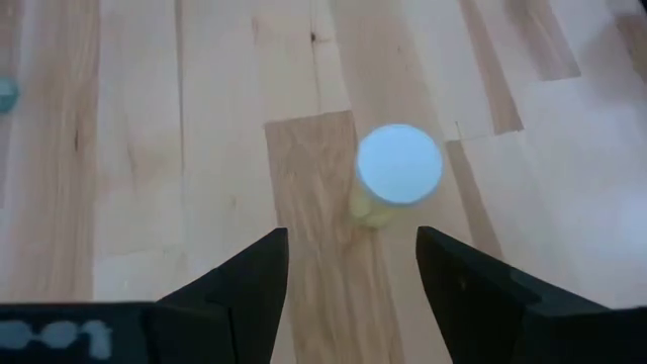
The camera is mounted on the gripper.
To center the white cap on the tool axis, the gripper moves 13mm right and 26mm up.
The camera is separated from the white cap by 102mm.
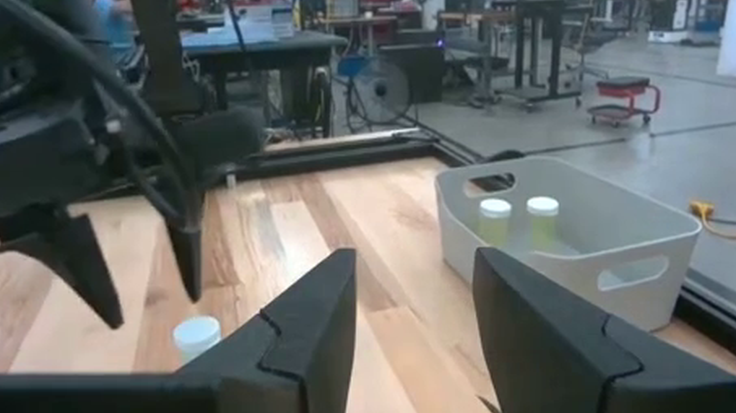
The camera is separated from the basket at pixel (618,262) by 351mm.
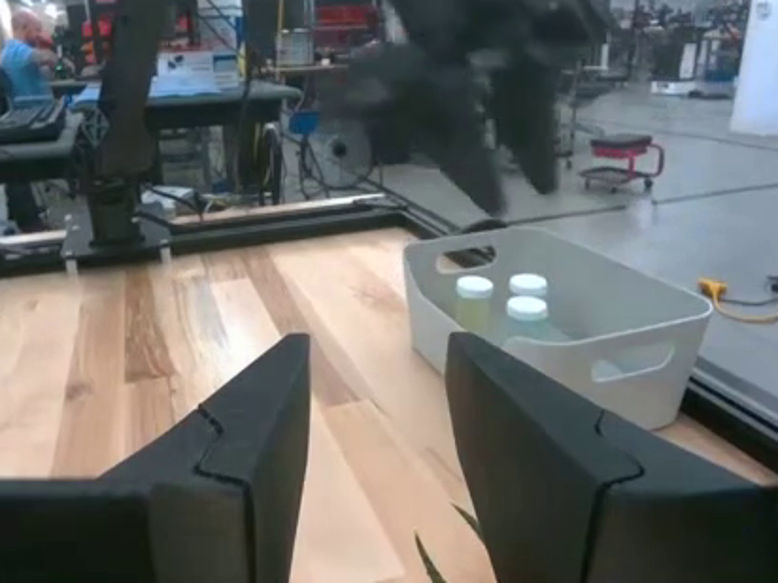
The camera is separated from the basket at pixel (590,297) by 485mm.
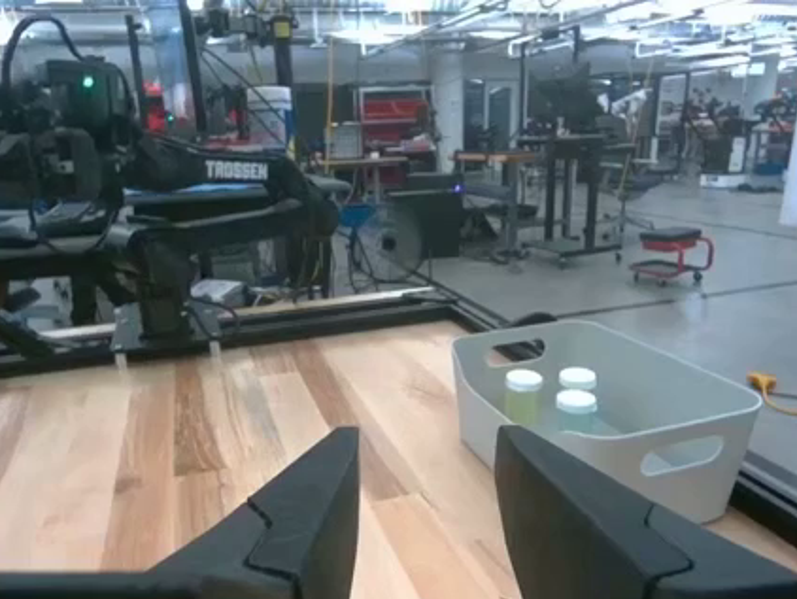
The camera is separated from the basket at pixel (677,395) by 447mm.
